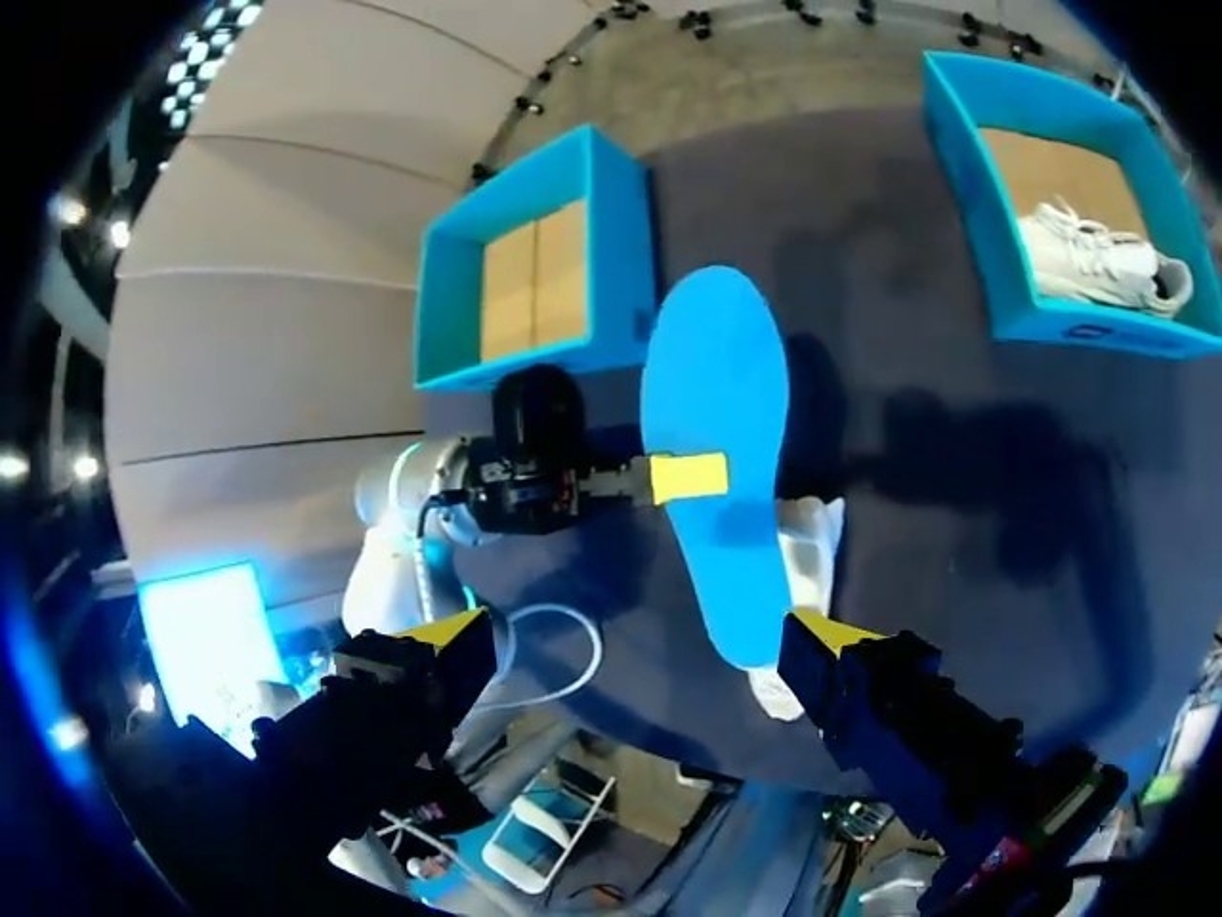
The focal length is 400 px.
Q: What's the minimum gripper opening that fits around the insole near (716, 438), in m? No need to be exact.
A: 0.07 m.
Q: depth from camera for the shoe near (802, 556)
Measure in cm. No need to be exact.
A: 36 cm.
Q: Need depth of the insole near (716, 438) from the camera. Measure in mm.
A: 219 mm.
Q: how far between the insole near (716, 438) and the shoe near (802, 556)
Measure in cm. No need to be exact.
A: 21 cm.
